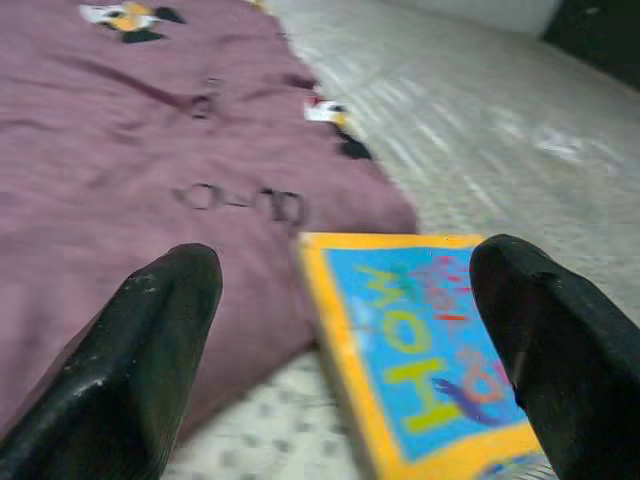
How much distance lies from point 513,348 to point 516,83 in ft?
3.374

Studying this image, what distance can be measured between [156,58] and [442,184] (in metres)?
0.362

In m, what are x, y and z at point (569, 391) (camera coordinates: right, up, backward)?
(0.040, -0.025, -0.066)

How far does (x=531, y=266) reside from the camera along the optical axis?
0.079 m

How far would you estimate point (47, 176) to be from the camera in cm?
27.2

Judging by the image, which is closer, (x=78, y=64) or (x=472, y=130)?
(x=78, y=64)

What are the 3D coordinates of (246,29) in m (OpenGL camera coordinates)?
(-0.121, 0.327, -0.635)

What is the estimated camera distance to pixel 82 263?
16.8 centimetres

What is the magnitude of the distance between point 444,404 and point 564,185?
1.468 ft

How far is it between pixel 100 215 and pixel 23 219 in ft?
0.239

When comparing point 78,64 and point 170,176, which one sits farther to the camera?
point 78,64

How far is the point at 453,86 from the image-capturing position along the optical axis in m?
0.775

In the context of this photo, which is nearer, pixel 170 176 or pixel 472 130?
pixel 170 176

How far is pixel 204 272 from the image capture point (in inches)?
3.62

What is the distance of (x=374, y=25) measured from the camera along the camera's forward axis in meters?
1.014

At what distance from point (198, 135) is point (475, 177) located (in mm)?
325

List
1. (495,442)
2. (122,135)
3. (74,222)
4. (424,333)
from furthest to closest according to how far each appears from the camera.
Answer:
1. (122,135)
2. (424,333)
3. (495,442)
4. (74,222)

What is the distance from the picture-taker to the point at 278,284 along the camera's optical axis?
0.706 ft

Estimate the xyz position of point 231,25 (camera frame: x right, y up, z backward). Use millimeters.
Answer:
(-143, 329, -626)

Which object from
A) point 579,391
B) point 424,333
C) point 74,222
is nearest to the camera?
point 579,391

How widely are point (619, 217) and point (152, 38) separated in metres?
0.639

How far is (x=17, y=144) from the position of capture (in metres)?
0.289

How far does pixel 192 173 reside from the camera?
267 millimetres
